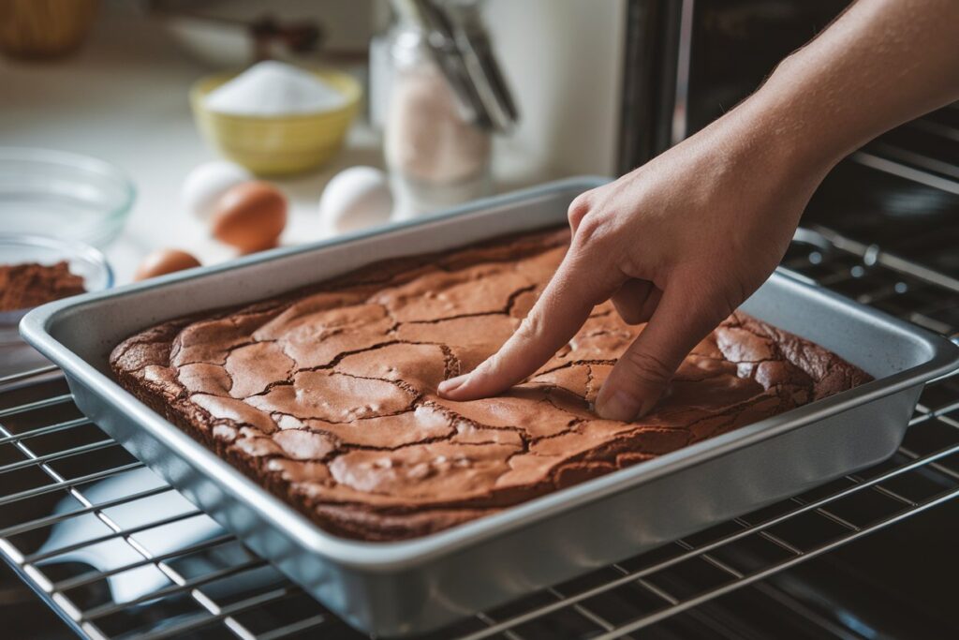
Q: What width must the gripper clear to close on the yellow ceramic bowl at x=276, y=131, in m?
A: 0.105
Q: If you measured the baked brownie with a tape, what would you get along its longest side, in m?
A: 0.344
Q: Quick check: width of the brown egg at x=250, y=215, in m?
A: 0.043
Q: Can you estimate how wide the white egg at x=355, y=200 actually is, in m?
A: 0.040
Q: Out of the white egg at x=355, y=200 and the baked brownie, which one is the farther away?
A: white egg
